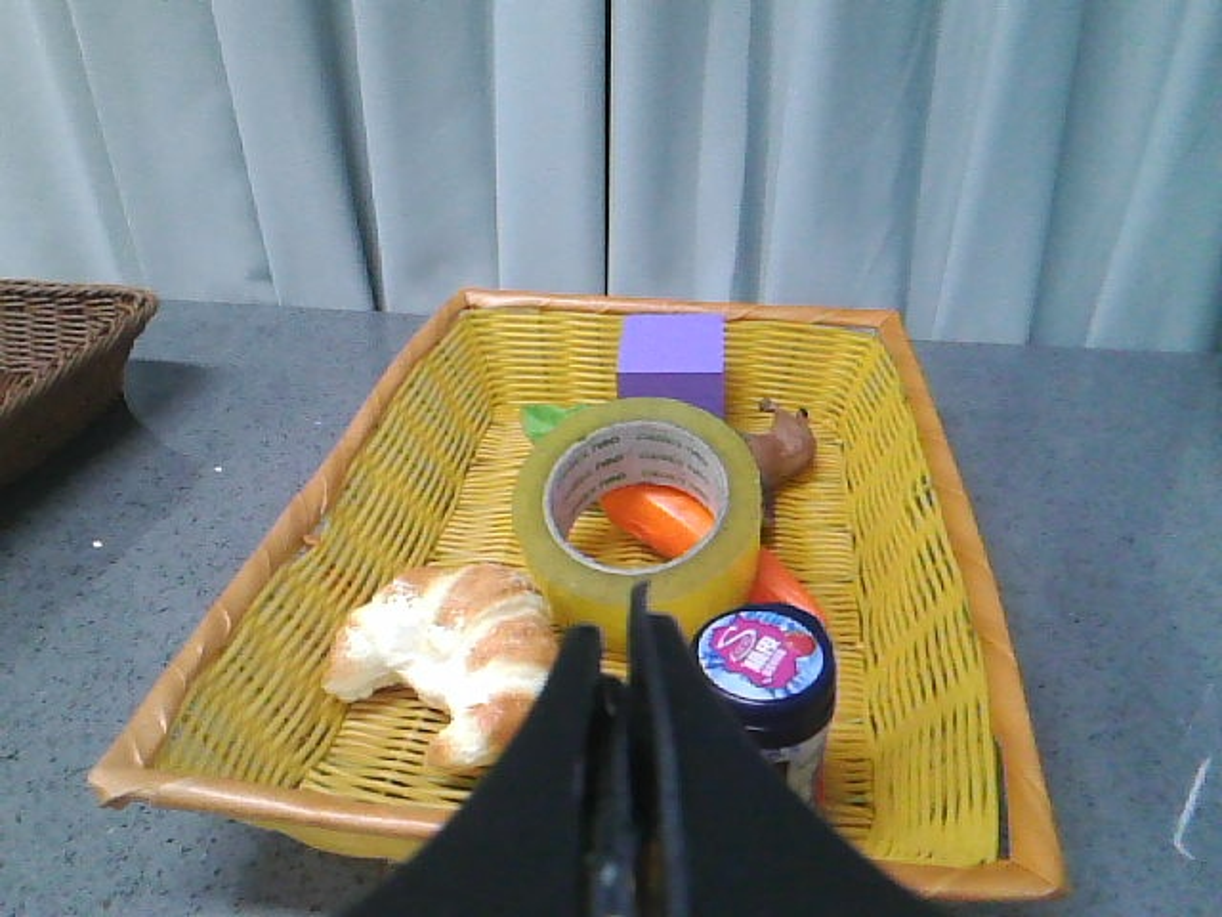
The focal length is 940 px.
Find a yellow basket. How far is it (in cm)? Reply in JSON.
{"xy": [936, 575], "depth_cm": 39.3}
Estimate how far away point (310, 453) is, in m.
0.59
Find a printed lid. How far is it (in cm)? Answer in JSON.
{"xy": [764, 669], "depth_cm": 29.9}
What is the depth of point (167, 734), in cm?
30.6
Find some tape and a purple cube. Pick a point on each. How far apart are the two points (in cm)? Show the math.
Tape: at (640, 501), depth ≈ 46.9 cm
Purple cube: at (669, 362), depth ≈ 52.3 cm
Offset across the image ≈ 7.6 cm
Depth offset = 52.3 − 46.9 = 5.4 cm
Straight-line distance = √(offset across the image² + depth offset²) = √(7.6² + 5.4²) = 9.3 cm
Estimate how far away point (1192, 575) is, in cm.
48.4
